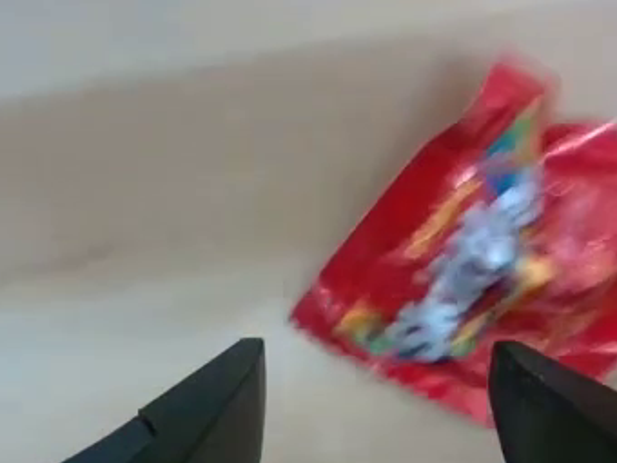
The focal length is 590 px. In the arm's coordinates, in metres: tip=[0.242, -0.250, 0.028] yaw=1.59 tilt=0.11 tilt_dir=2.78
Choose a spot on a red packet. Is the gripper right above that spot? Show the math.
Red packet: pixel (523, 260)
Where the gripper would land: (380, 323)
Error right in the image ≈ 0.030 m
Error up in the image ≈ 0.015 m
Image right, in the arm's axes = (cos(yaw), sin(yaw)) = (cos(1.59), sin(1.59)) = (-0.019, 1.000)
Image up, in the arm's axes = (-sin(yaw), cos(yaw)) = (-1.000, -0.019)
Move = error right × image right + error up × image up = 0.030 × (-0.019, 1.000) + 0.015 × (-1.000, -0.019) = (-0.016, 0.030) m
Target = tip + move = (0.242, -0.250) + (-0.016, 0.030) = (0.226, -0.220) m
Length of the move = √((-0.016)² + 0.030²) = 0.034 m
Lined up (within 0.02 m)? 0.034 ≥ 0.02, so no
